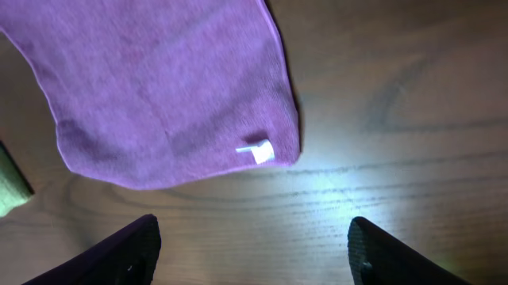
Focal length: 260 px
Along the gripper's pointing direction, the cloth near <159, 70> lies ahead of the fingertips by 17 centimeters.
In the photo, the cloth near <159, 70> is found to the left of the gripper.
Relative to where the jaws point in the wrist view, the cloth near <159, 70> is 3 centimeters up.
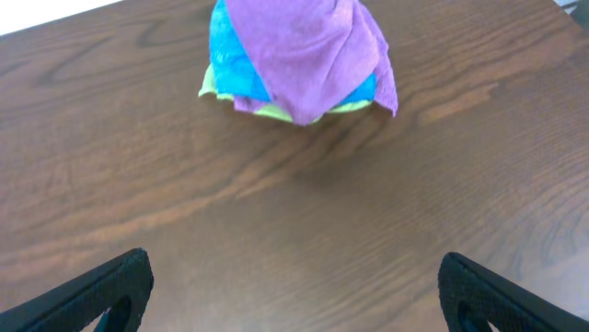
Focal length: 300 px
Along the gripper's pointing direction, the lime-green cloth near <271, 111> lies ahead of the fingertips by 27 centimeters.
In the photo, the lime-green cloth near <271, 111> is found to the left of the gripper.
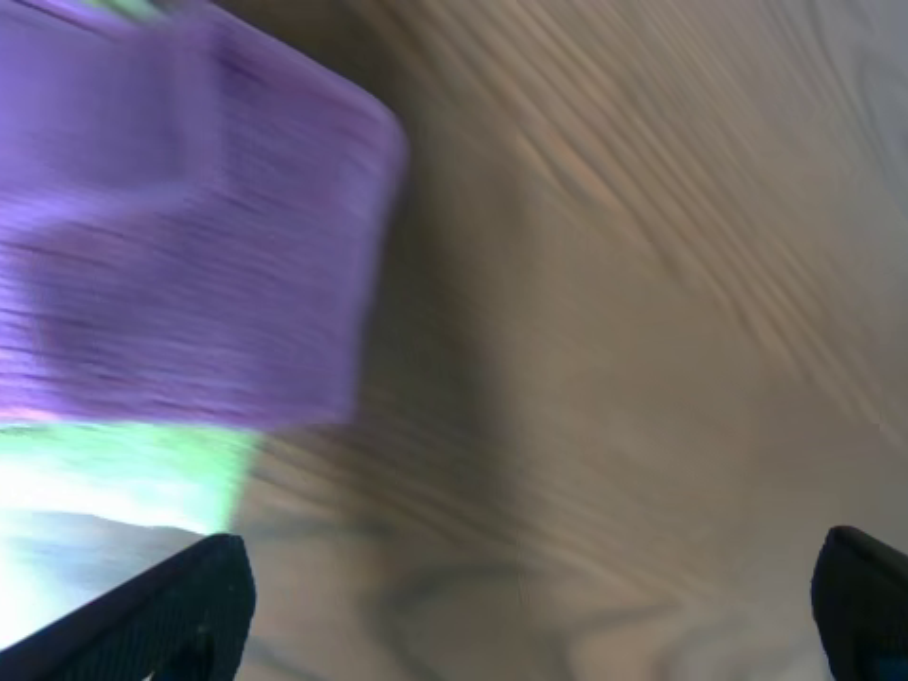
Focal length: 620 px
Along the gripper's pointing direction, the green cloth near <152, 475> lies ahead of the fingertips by 8 centimeters.
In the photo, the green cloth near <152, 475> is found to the left of the gripper.
